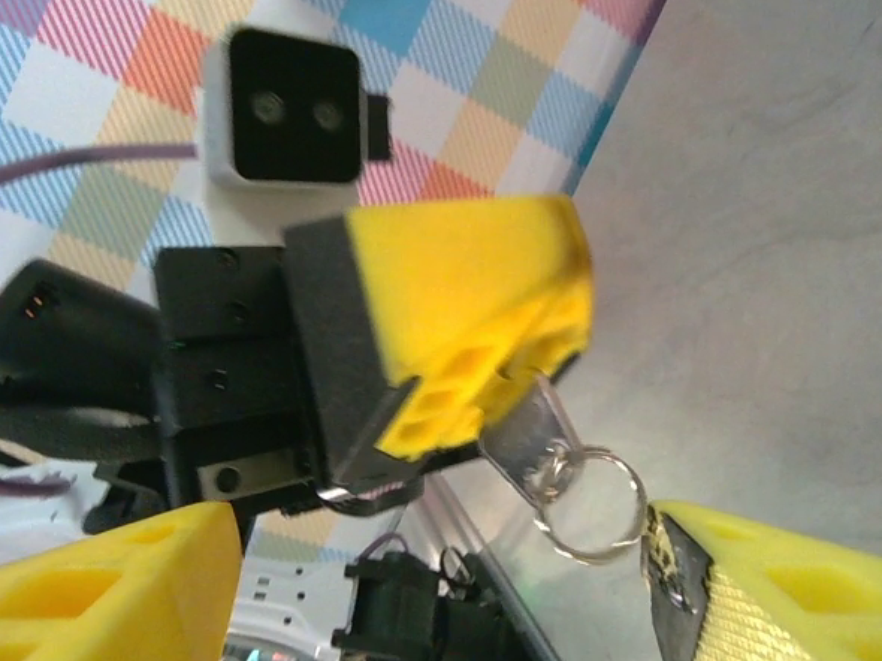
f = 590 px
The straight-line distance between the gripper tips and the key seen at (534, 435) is 3.6 centimetres.
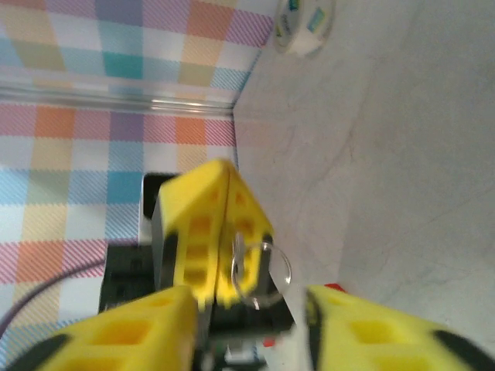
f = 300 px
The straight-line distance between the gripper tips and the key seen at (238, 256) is 4.4 centimetres.
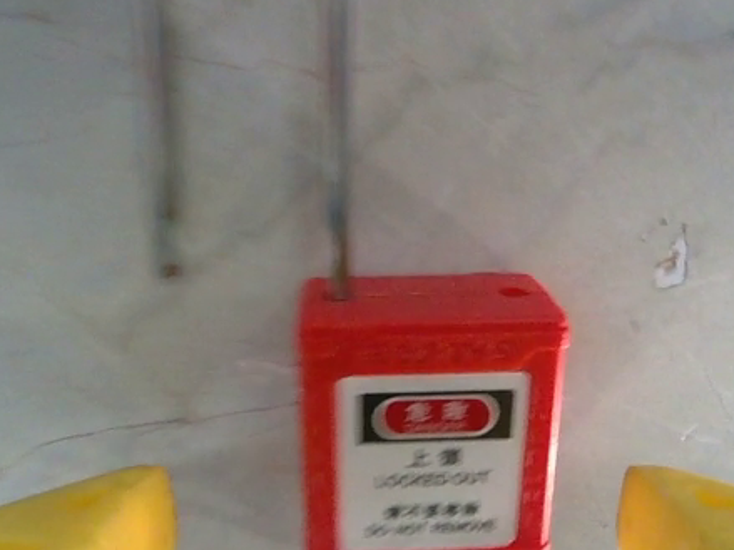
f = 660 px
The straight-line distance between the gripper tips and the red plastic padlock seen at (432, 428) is 1.1 centimetres.
